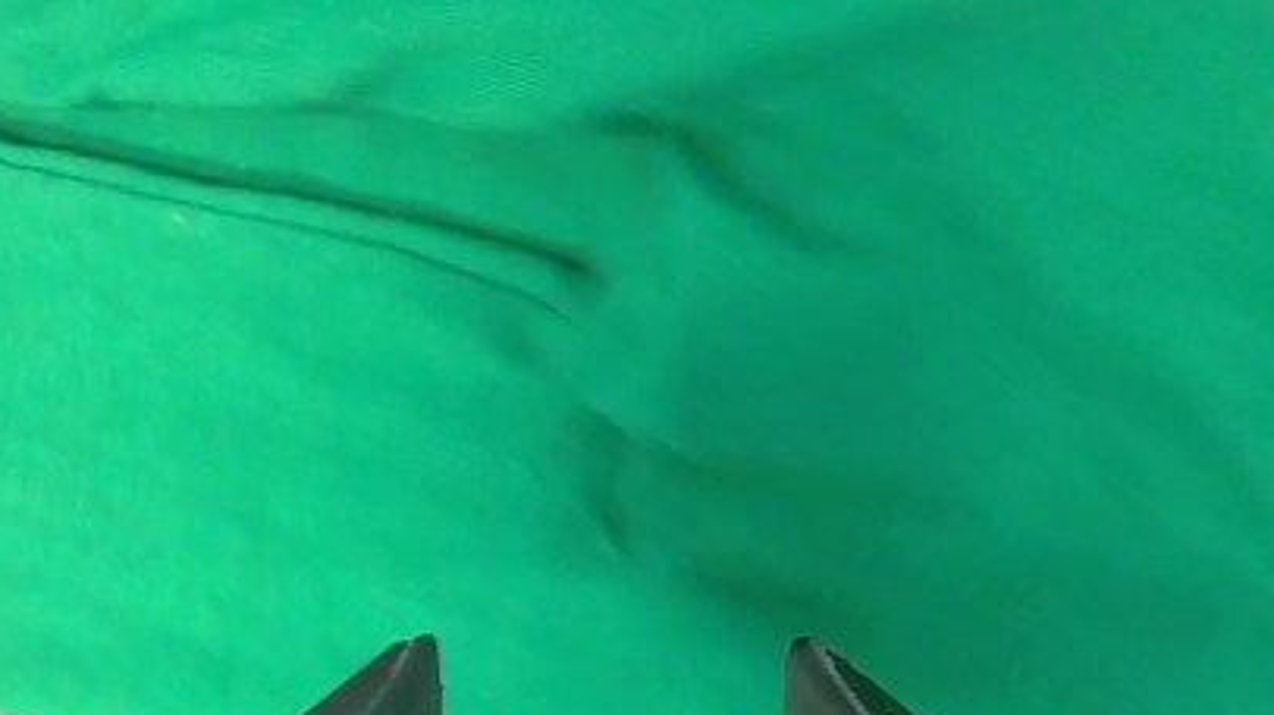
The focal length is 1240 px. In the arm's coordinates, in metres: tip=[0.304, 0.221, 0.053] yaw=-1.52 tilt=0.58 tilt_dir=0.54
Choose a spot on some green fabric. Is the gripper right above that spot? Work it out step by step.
Green fabric: pixel (224, 221)
Where the gripper would land: (689, 549)
Offset right in the picture ≈ -0.071 m
Offset up in the picture ≈ 0.046 m
Picture right, in the arm's axes = (cos(yaw), sin(yaw)) = (cos(-1.52), sin(-1.52)) = (0.051, -0.999)
Picture up, in the arm's axes = (-sin(yaw), cos(yaw)) = (0.999, 0.051)
Move = offset right * picture right + offset up * picture up = -0.071 * (0.051, -0.999) + 0.046 * (0.999, 0.051) = (0.042, 0.073) m
New position = tip + move = (0.304, 0.221) + (0.042, 0.073) = (0.346, 0.294) m
Length of the move = sqrt(0.042^2 + 0.073^2) = 0.084 m
Lined up (within 0.02 m)? 0.084 >= 0.02, so no
